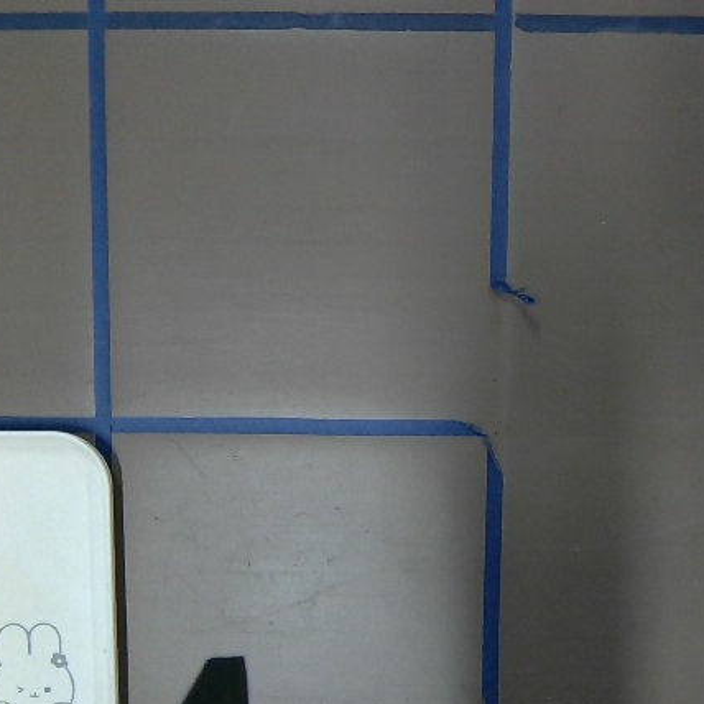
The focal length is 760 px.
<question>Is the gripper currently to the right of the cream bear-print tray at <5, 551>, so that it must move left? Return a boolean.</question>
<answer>True</answer>
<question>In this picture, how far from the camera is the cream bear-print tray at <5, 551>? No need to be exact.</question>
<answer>I'd estimate 0.47 meters.</answer>
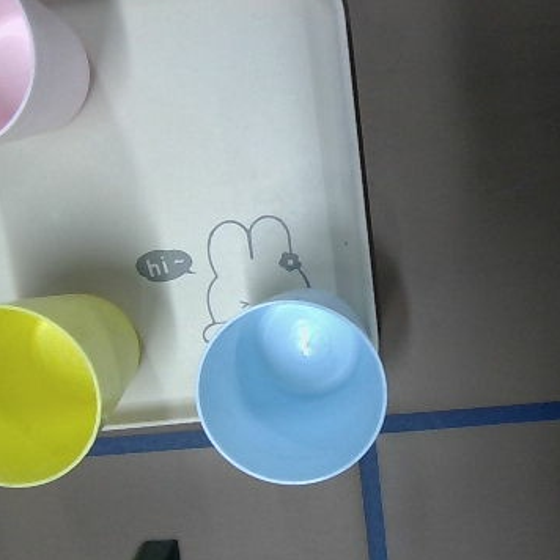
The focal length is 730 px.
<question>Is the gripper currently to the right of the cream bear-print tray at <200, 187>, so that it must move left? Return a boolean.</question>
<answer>True</answer>
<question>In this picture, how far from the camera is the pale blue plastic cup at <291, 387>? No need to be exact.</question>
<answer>I'd estimate 0.36 meters.</answer>
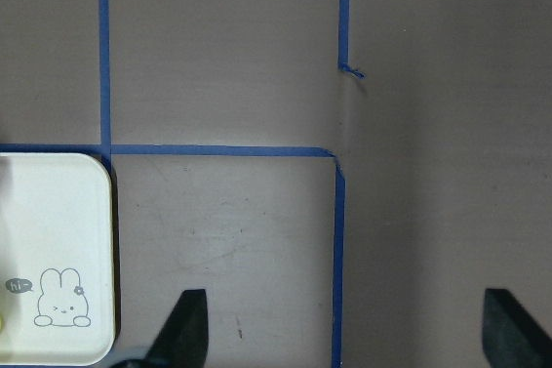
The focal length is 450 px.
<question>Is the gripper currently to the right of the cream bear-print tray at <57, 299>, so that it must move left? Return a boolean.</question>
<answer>True</answer>
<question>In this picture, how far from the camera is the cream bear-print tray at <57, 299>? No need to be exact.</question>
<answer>I'd estimate 0.47 meters.</answer>
